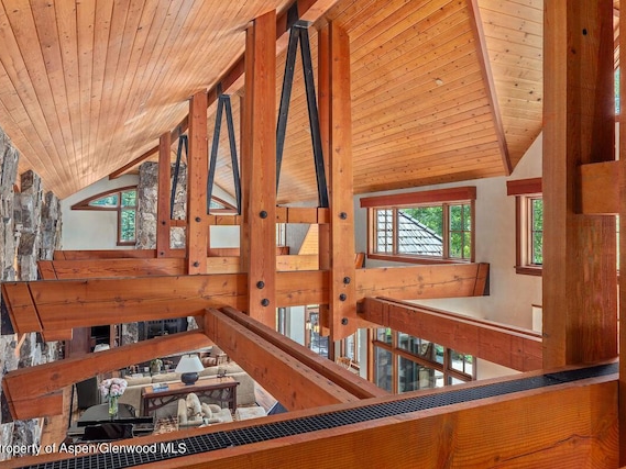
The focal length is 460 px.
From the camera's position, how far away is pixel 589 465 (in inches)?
44.1

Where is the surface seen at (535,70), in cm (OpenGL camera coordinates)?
(204, 150, -427)

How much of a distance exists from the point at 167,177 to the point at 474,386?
7.23 meters

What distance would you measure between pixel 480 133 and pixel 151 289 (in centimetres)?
375

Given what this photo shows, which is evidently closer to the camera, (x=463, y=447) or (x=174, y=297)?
(x=463, y=447)

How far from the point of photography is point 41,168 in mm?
5299

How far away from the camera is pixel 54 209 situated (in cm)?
825

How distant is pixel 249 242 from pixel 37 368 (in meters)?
1.58

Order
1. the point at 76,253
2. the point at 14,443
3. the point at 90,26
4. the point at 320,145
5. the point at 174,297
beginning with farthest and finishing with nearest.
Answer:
the point at 76,253
the point at 14,443
the point at 320,145
the point at 174,297
the point at 90,26

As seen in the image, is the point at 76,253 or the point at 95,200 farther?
the point at 95,200

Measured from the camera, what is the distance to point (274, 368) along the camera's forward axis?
188 cm

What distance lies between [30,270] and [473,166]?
16.8 ft

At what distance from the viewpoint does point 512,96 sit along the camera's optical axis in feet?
14.6

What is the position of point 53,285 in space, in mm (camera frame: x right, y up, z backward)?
(-1592, -310, -2767)

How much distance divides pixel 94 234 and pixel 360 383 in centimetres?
1235

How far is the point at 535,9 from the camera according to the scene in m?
3.80

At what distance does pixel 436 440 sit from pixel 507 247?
15.6ft

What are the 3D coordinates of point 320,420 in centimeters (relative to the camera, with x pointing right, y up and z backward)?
(2, -40, -98)

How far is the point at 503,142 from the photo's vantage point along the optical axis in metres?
4.88

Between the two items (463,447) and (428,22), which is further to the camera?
(428,22)

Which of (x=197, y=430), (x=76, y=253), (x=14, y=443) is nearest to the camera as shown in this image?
(x=197, y=430)

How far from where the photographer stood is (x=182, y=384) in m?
9.06

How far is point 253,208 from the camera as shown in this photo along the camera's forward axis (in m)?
3.35
